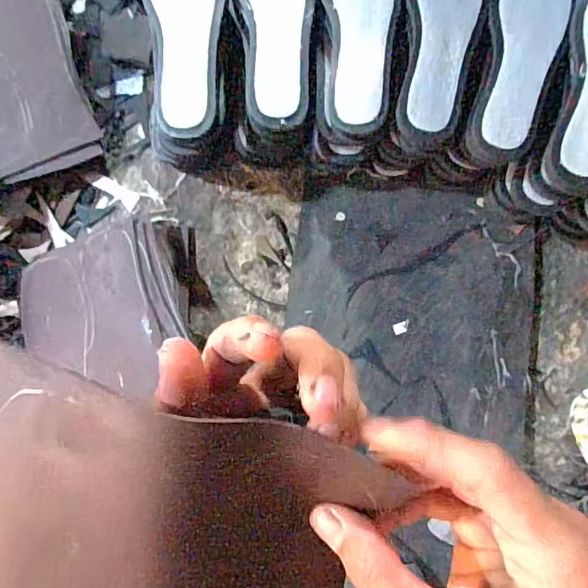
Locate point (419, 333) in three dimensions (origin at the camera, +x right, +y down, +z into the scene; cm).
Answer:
(15.1, 4.9, 57.4)

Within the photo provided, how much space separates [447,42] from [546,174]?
170 mm

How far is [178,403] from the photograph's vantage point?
0.174m

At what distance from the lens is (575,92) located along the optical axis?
0.493 m

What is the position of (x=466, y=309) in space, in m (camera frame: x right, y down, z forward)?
(0.208, 0.020, 0.577)

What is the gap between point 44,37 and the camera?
0.660 meters

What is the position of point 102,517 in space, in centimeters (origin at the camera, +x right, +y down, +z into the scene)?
(-6.6, 7.8, 17.1)

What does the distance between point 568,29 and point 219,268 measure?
46.3 centimetres

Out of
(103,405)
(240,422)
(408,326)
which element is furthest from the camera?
(408,326)

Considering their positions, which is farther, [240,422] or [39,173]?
[39,173]

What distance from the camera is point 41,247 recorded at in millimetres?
688

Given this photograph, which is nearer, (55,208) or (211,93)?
(211,93)

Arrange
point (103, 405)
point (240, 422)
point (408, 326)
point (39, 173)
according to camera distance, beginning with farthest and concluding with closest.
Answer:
point (39, 173), point (408, 326), point (240, 422), point (103, 405)

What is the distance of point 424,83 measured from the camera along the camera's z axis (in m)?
0.507

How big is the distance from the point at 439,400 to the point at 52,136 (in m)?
0.593

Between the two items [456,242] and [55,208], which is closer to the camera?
[456,242]

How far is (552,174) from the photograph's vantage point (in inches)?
19.31

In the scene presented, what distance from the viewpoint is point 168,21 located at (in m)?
0.534

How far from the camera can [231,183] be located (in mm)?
643

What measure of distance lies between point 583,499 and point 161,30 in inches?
26.64

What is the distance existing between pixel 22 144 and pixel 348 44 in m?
0.432

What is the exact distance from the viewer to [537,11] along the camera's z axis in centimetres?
51.9

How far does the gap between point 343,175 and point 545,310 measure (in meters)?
0.296
